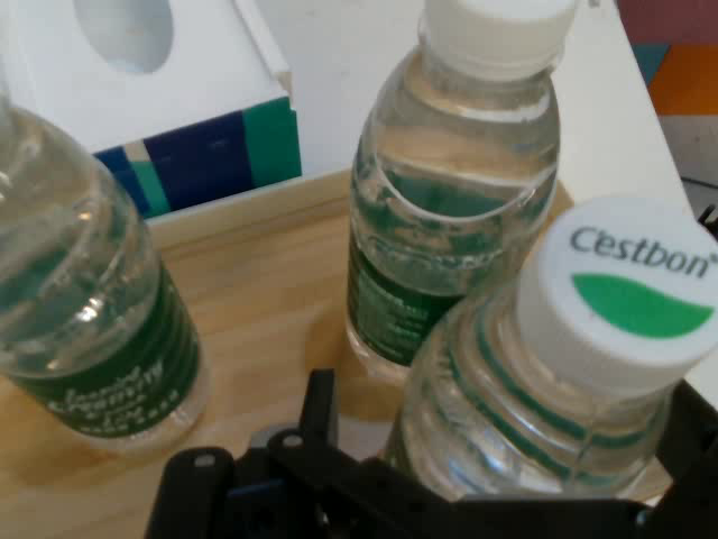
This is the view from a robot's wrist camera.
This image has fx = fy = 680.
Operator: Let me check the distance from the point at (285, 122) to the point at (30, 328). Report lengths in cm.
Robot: Around 15.1 cm
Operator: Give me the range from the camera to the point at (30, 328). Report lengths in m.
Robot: Around 0.174 m
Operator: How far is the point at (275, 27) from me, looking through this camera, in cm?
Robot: Around 40.3 cm
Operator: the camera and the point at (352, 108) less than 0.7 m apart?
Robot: Yes
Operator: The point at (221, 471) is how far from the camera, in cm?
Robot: Around 12.1 cm
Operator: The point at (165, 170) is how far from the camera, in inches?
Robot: Around 11.4 in
